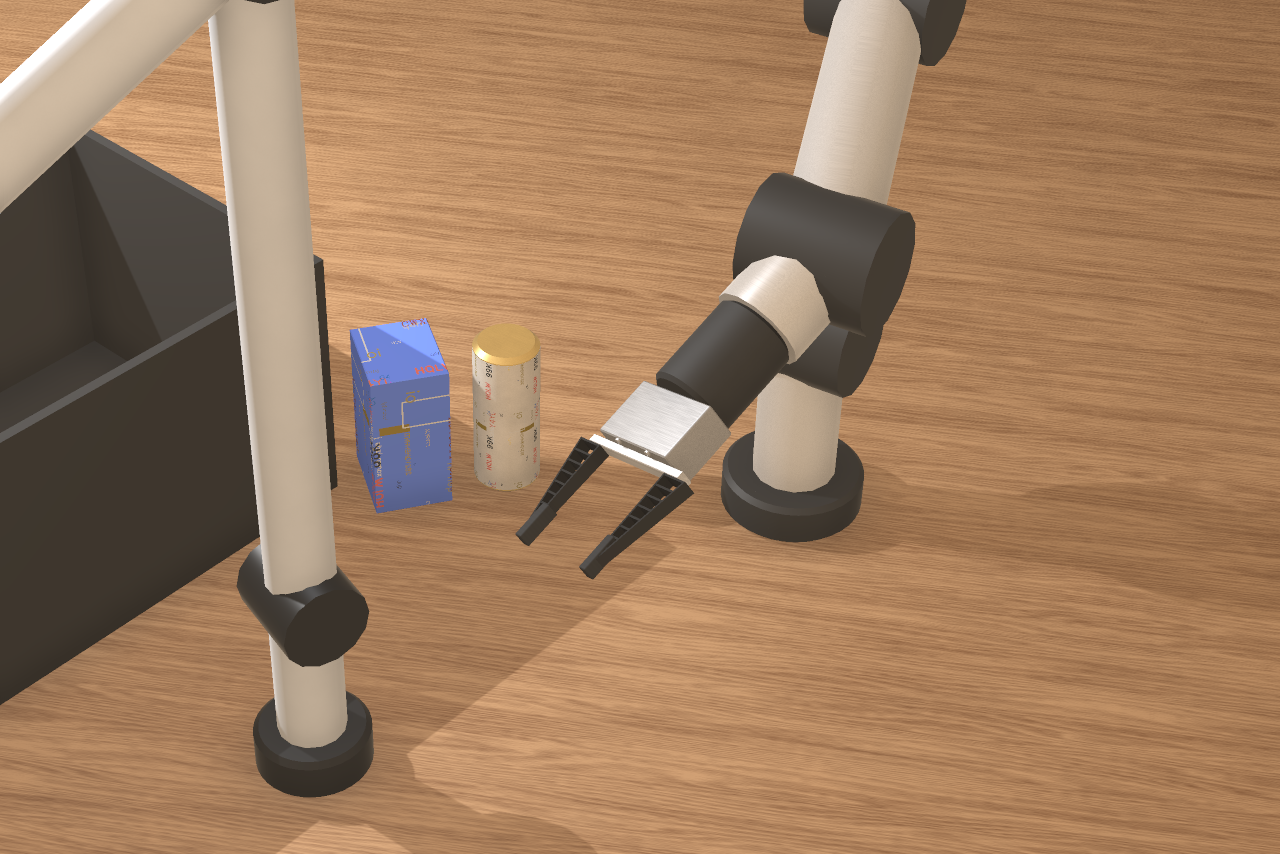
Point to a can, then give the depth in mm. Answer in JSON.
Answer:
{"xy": [506, 406], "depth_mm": 1857}

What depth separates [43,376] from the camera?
79.18 inches

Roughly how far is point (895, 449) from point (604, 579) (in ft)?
0.957

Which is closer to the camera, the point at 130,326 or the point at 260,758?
the point at 260,758

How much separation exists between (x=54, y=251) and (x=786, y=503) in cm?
64.1

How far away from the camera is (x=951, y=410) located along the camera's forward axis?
2016mm

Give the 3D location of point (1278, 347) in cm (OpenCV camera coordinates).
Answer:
(56.2, -7.0, 210.1)

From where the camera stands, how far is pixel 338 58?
2.447 meters

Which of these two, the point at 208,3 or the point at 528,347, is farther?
the point at 528,347

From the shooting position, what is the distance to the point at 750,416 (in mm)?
2002

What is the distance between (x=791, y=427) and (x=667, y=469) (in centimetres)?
34.4

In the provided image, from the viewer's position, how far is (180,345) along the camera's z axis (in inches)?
66.79

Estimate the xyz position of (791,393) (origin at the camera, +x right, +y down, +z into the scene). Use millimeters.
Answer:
(115, -25, 1813)

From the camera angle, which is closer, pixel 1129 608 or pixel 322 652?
pixel 322 652

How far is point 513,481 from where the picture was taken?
75.01 inches

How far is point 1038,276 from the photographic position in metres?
2.176

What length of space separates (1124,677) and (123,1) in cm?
91.2

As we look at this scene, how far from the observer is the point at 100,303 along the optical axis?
6.612 feet
